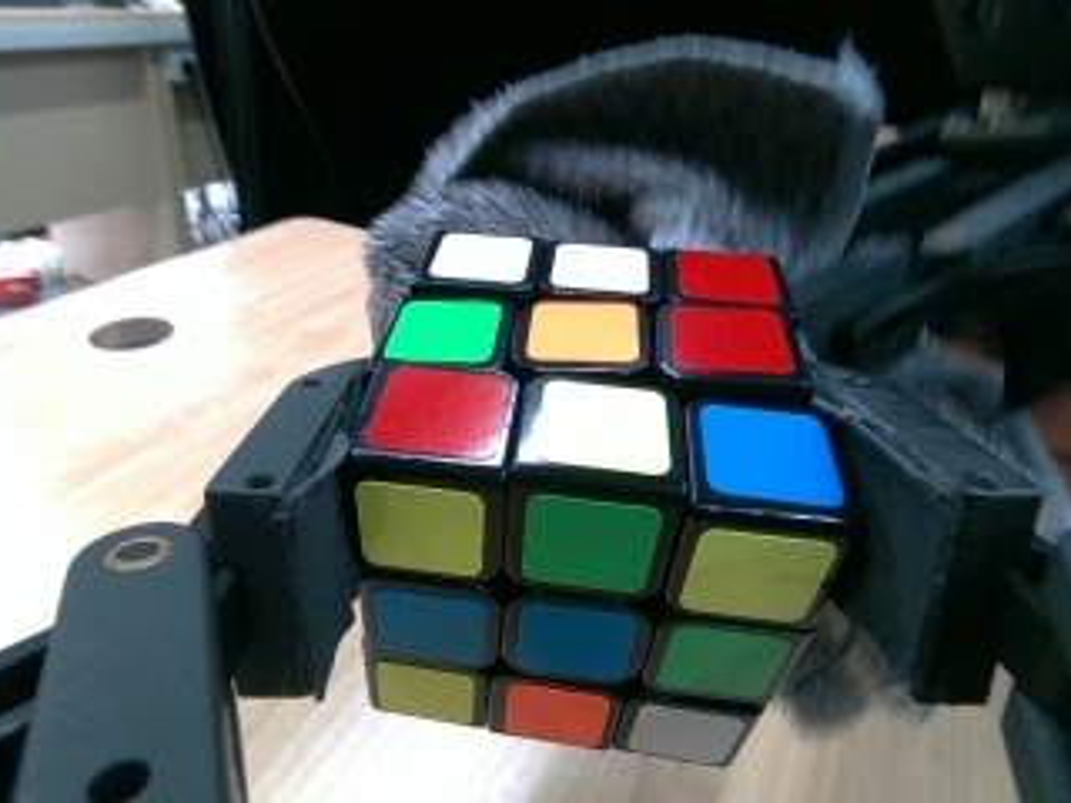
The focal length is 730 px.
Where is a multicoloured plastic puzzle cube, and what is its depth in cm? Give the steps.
Pixel: (600, 490)
Endpoints: (345, 480), (849, 517)
Size in pixels = sqrt((849 - 345)^2 + (517 - 480)^2) = 505 px
Real size: about 5.5 cm
Depth = focal length * real size / size in pixels = 730 * 5.5 / 505 = 8.0 cm
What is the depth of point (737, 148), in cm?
13.8
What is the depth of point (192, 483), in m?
0.328
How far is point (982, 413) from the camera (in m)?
0.158
